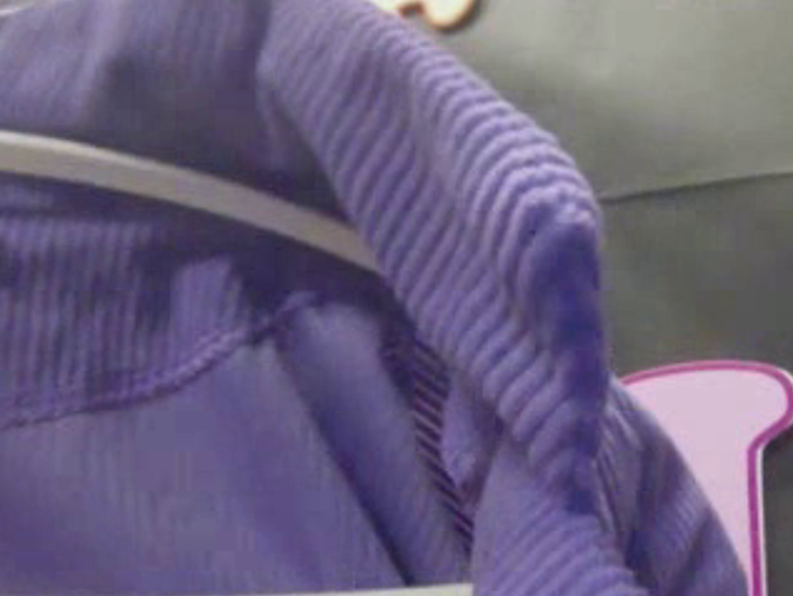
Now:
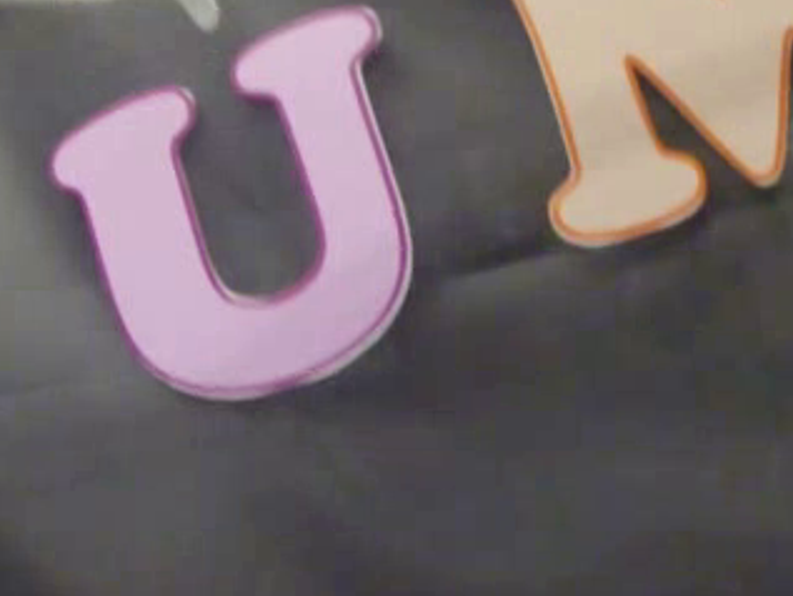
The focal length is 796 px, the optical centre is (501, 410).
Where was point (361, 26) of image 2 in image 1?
[776, 395]
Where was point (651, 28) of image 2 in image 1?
out of view
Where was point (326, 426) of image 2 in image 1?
out of view
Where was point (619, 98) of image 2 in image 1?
out of view
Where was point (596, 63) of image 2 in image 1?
out of view
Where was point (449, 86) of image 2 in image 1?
out of view
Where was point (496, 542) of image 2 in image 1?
out of view
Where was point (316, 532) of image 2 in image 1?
out of view
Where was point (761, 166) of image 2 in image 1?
out of view
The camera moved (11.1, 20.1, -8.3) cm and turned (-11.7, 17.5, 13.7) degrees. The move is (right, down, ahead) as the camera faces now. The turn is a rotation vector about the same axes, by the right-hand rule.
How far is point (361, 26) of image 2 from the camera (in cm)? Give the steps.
Match in image 1: (776, 395)
Lens distortion: too large to triangulate
Depth by eye ≈ 53.4 cm
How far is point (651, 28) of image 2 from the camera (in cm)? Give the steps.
Match in image 1: out of view, so can't triangulate
Depth by eye ≈ 50.5 cm
